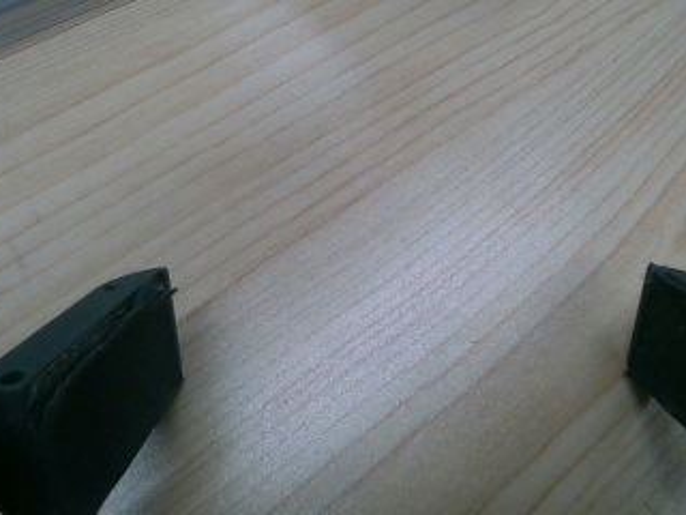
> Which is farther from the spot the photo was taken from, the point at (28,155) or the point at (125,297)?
The point at (28,155).
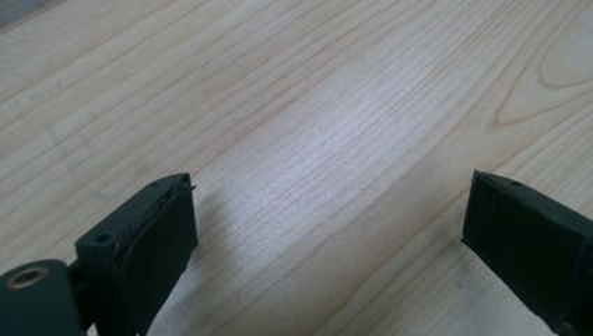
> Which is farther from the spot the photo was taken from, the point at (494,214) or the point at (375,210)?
The point at (375,210).
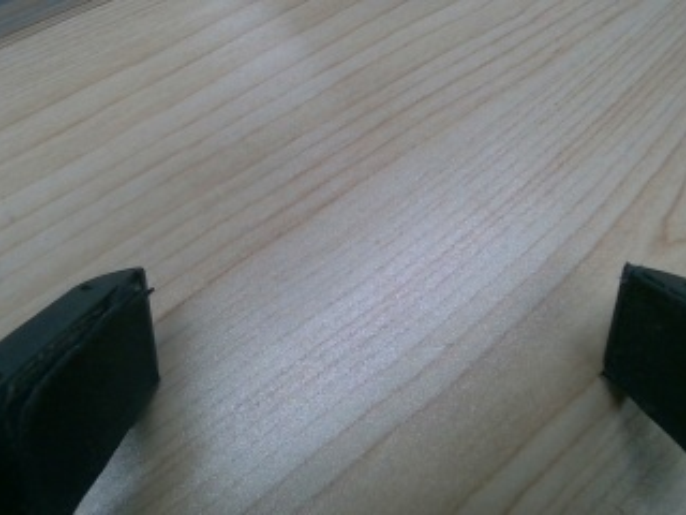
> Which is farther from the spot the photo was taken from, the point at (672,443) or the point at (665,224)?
The point at (665,224).
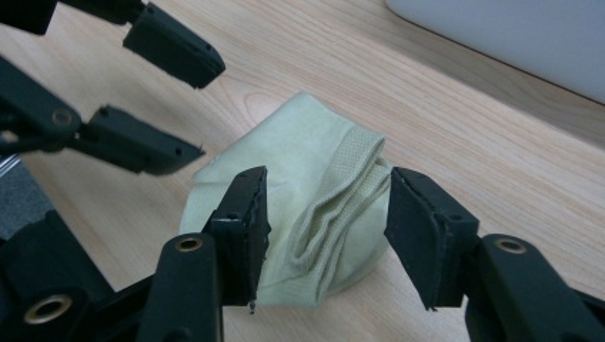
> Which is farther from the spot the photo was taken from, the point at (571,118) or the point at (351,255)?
The point at (571,118).
